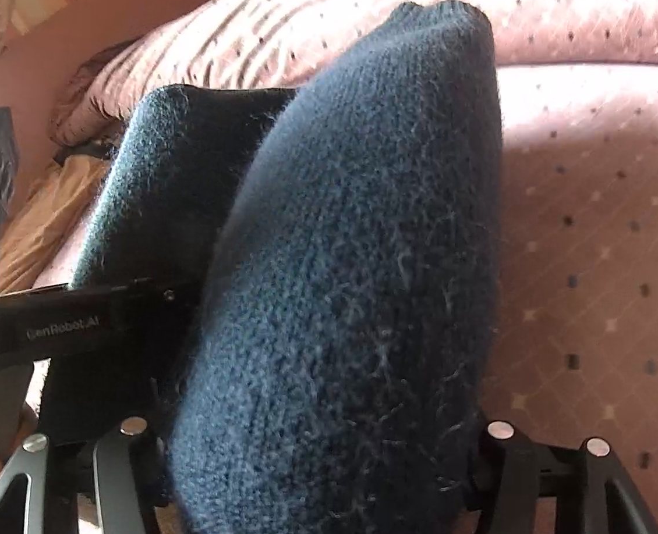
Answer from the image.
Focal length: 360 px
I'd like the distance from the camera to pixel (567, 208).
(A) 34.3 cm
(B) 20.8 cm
B

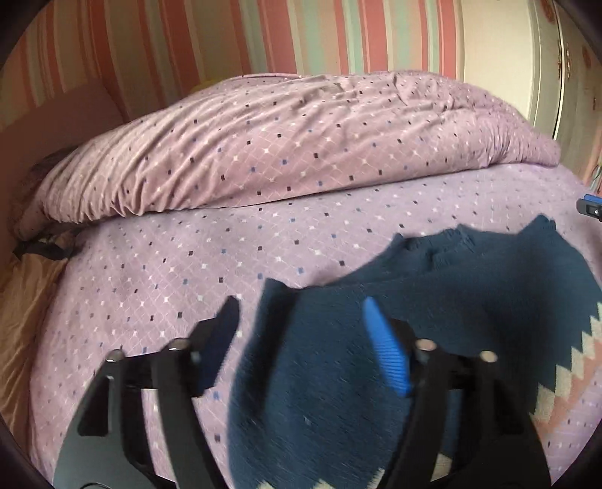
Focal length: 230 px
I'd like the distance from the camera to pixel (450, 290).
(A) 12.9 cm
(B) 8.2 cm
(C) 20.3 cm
C

